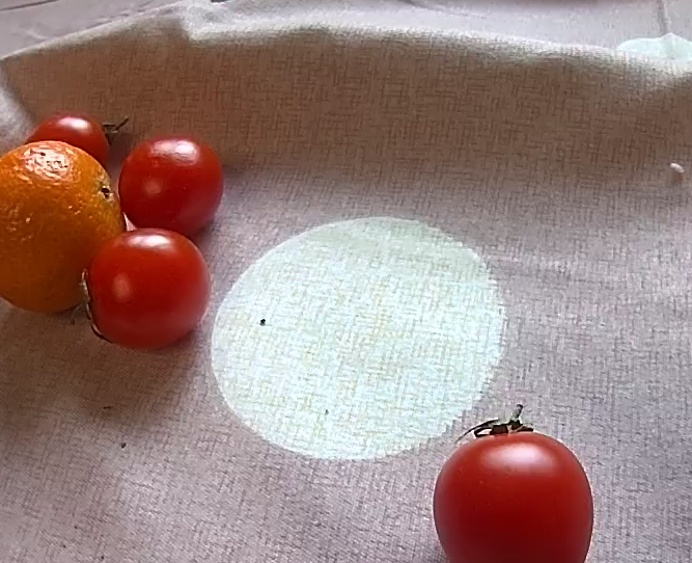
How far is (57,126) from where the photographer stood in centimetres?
17.7

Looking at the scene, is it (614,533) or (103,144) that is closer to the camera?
(614,533)

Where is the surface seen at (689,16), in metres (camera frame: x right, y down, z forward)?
(0.151, -0.133, 0.250)

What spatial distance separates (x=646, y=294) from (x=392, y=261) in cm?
6.2

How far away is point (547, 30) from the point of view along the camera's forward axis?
9.11 inches

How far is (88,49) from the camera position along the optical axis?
196 mm

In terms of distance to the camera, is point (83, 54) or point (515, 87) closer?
point (515, 87)

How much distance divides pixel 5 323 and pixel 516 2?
219mm

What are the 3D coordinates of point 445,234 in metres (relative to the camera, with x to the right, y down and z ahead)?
(0.025, -0.012, 0.162)

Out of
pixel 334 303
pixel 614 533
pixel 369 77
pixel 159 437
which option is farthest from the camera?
pixel 369 77

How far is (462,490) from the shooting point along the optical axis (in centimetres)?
9.6

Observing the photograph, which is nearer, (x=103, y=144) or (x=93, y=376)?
(x=93, y=376)

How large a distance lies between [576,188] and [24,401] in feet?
0.489

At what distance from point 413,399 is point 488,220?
0.183 ft

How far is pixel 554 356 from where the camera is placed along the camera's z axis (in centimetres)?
13.4

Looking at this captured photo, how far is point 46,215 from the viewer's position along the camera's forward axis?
0.135 meters

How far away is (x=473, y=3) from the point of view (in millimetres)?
237

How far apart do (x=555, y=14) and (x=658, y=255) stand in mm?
145

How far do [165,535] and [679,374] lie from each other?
11.2cm

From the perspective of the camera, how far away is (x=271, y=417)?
13.2 centimetres

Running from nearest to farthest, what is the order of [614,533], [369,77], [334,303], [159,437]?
[614,533] < [159,437] < [334,303] < [369,77]

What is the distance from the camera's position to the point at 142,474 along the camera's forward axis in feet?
0.411

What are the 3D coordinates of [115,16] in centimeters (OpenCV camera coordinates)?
(-11.1, -13.2, 27.7)
